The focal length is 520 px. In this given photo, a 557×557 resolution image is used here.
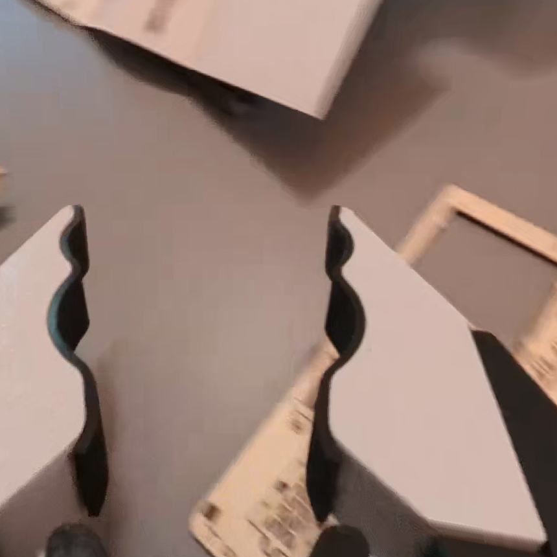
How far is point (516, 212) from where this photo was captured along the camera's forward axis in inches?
8.83

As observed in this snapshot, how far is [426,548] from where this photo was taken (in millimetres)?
67

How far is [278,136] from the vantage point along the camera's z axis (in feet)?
0.790

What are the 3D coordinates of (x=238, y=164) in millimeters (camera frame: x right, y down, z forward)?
(-20, -52, 232)

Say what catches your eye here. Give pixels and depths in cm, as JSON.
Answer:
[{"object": "parts sheet", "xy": [554, 339], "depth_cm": 19.5}]

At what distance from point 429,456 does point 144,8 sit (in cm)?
24.8

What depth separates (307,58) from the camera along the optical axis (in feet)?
0.651

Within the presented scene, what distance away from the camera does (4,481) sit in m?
0.062

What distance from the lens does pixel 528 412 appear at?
0.082m

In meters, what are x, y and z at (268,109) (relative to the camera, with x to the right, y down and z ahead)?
(-0.007, -0.083, 0.250)

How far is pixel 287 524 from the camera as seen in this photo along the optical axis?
161 mm

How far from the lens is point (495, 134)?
24.5 centimetres
